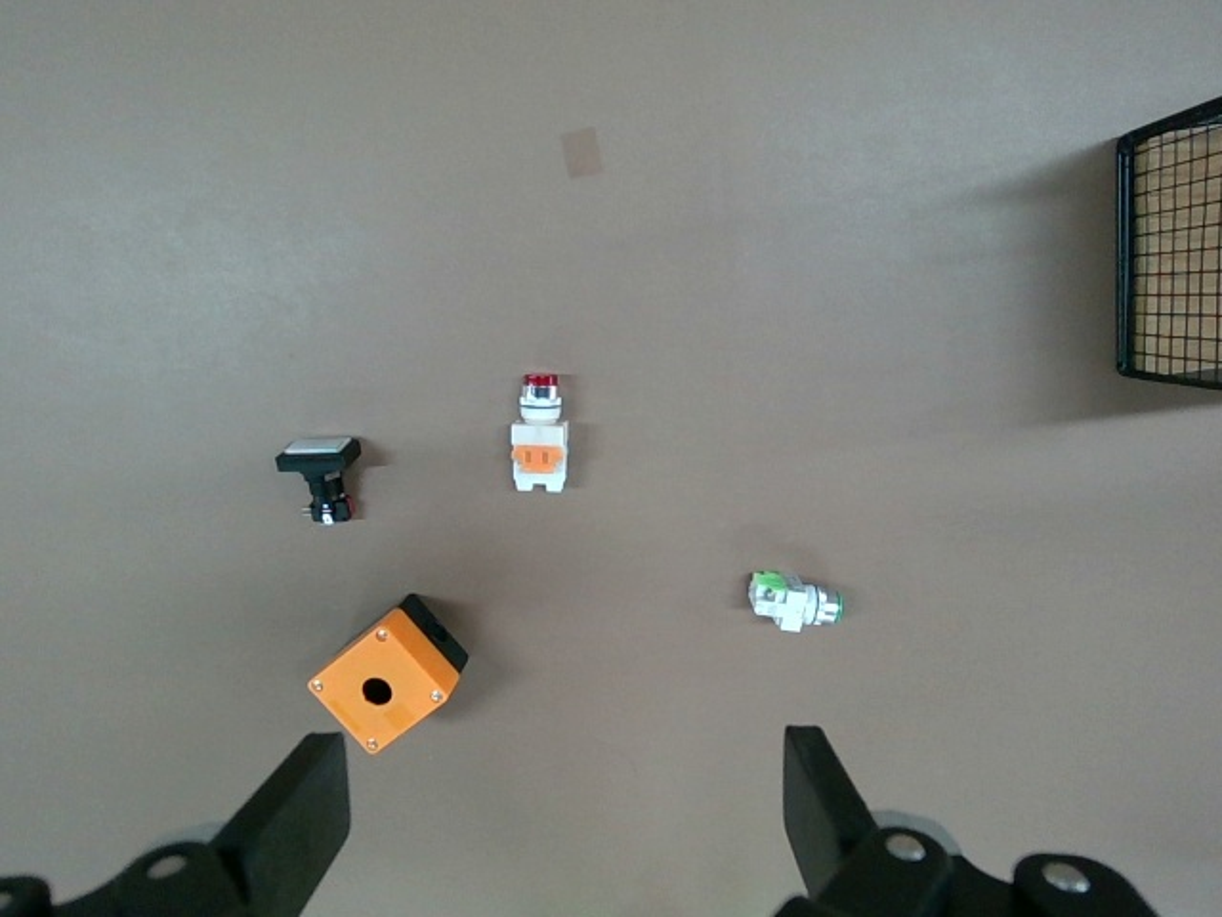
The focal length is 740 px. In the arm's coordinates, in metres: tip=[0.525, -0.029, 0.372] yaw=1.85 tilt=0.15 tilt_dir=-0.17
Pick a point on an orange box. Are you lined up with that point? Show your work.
Orange box: at (396, 673)
Where the gripper would land: (637, 434)
Error right in the picture ≈ -0.169 m
Error up in the picture ≈ -0.157 m
Picture right, in the arm's axes = (cos(yaw), sin(yaw)) = (cos(1.85), sin(1.85)) = (-0.276, 0.961)
Picture up, in the arm's axes = (-sin(yaw), cos(yaw)) = (-0.961, -0.276)
Move = error right * picture right + error up * picture up = -0.169 * (-0.276, 0.961) + (-0.157) * (-0.961, -0.276) = (0.198, -0.119) m
Goal = tip + move = (0.525, -0.029) + (0.198, -0.119) = (0.723, -0.148) m
Distance to move = sqrt(0.198^2 + (-0.119)^2) = 0.231 m
Lined up (within 0.02 m)? 0.231 >= 0.02, so no
